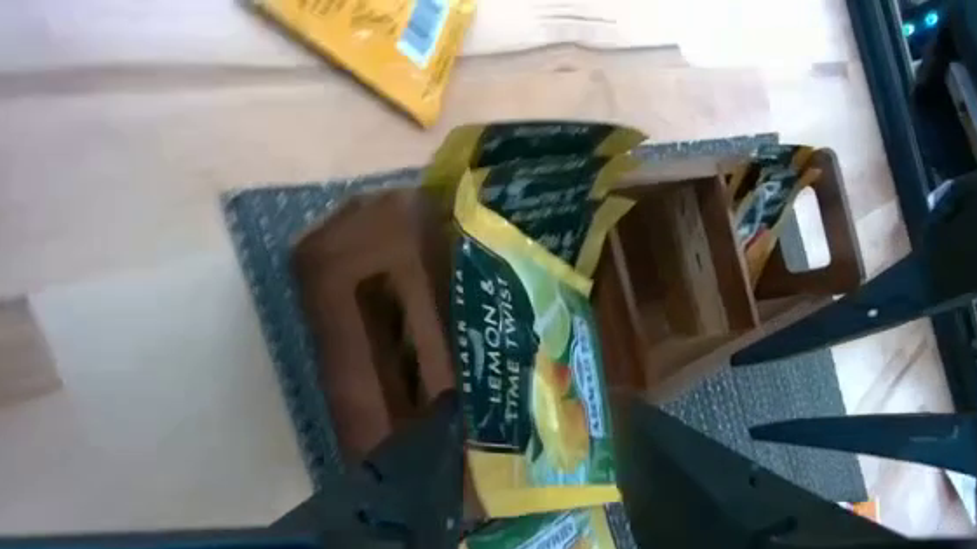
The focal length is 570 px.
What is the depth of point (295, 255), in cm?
15.7
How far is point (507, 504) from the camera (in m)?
0.110
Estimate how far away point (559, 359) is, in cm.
13.0
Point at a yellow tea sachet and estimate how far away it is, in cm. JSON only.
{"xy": [535, 408], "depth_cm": 12.0}
